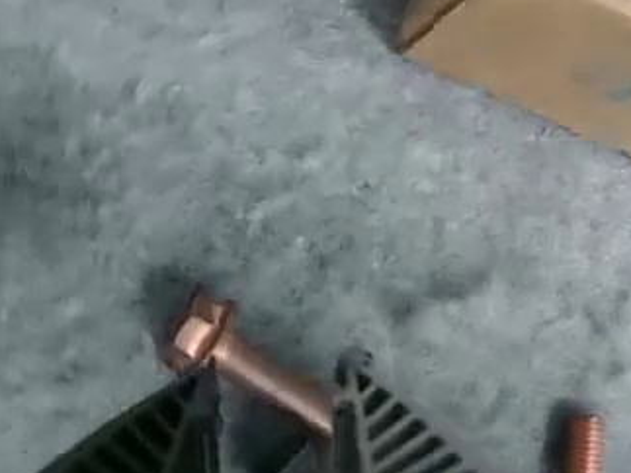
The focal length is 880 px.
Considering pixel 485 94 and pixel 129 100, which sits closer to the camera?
pixel 129 100

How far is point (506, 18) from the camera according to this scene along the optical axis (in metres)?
0.193

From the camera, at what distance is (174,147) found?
0.198 m

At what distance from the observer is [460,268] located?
0.707 feet

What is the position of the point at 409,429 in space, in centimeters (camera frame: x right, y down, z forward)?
(1.1, 2.3, 10.7)

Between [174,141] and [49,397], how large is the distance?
2.48 inches

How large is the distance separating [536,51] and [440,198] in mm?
40

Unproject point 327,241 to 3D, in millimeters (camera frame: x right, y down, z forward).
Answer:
(3, 1, 205)

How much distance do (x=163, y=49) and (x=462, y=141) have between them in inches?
3.02

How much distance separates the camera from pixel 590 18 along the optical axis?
0.186 m

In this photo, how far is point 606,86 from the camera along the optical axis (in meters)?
0.208

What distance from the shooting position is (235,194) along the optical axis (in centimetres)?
20.0

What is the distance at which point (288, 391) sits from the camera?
7.28 inches

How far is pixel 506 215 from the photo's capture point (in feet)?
0.731

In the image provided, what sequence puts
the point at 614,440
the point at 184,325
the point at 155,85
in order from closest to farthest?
the point at 184,325 < the point at 155,85 < the point at 614,440

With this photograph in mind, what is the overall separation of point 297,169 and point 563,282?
7.3cm

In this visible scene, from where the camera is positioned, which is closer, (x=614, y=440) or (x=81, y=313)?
(x=81, y=313)

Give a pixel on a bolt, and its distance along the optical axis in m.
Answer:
(256, 368), 0.183 m
